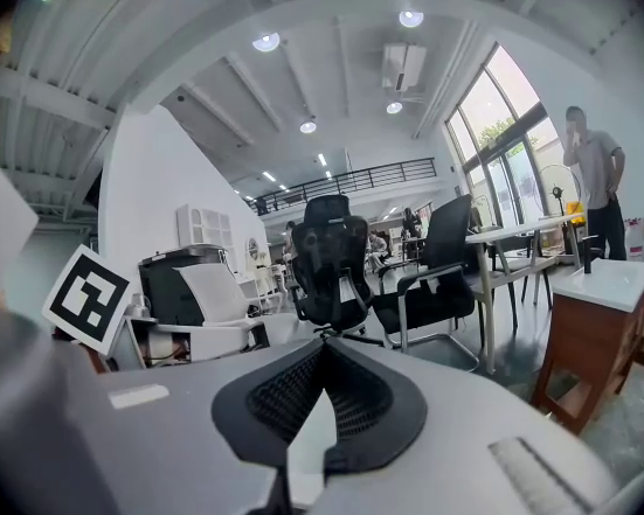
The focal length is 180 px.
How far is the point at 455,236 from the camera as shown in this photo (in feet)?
2.456

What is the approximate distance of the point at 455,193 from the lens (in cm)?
437.5

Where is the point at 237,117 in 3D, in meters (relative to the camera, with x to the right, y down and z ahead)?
(-2.698, -4.433, 4.336)

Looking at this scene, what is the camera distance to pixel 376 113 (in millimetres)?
4742

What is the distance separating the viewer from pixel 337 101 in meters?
4.278

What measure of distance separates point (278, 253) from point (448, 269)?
5.629 m

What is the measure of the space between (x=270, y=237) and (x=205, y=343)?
6356mm

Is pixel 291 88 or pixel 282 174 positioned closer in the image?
pixel 291 88

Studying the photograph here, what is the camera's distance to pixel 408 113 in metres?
4.535

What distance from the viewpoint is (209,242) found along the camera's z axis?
243.4cm

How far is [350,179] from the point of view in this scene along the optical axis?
562.7 centimetres

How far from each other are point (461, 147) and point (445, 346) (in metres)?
5.708

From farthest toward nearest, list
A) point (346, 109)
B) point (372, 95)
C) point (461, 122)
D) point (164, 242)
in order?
point (346, 109), point (372, 95), point (461, 122), point (164, 242)

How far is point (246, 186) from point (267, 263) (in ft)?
12.044

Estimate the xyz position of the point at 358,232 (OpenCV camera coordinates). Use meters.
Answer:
(0.227, -0.153, 1.076)

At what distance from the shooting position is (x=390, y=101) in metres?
4.183

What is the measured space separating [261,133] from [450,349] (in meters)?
6.815

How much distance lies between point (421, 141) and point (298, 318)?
272.89 inches

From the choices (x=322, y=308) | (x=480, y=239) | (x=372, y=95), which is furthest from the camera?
(x=372, y=95)

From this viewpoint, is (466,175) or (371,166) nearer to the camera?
(466,175)

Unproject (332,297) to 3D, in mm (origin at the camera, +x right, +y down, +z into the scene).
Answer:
(64, 244, 1060)

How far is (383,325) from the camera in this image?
79.4 cm

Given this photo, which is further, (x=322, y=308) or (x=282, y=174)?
(x=282, y=174)
